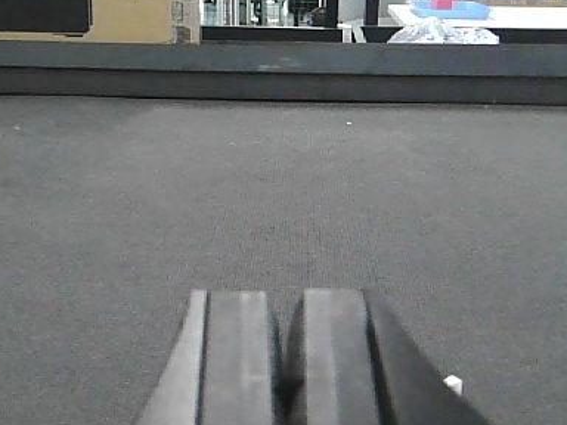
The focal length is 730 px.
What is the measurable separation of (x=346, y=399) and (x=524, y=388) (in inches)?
13.23

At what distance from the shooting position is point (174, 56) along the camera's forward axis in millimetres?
973

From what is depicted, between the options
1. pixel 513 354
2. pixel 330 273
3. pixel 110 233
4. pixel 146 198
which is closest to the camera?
pixel 513 354

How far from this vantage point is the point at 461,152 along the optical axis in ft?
2.55

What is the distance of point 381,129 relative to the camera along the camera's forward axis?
85.7 cm

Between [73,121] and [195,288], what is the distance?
46.6 cm

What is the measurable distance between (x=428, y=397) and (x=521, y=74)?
935 mm

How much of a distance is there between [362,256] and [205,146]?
1.006 feet

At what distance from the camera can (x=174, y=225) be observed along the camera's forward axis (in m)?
0.60

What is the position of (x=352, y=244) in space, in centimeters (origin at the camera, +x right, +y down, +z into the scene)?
(5.2, 2.4, 56.3)

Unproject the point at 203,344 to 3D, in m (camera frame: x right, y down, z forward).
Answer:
(-0.011, 0.018, 0.102)

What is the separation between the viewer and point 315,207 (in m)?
0.63

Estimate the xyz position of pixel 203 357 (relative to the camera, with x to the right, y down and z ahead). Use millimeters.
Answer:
(-11, 19, 99)

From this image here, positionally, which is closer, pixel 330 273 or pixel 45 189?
pixel 330 273

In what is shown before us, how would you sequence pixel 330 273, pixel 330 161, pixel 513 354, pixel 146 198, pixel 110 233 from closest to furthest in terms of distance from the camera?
pixel 513 354, pixel 330 273, pixel 110 233, pixel 146 198, pixel 330 161

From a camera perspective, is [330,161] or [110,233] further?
[330,161]

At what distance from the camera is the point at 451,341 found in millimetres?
441

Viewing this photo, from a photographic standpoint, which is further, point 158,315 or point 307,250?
point 307,250

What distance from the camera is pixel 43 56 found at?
98.6 cm

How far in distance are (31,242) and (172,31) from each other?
522 millimetres

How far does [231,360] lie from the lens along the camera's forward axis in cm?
9.8

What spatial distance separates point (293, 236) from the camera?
1.896 feet

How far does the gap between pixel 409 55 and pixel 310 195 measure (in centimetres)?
38.1
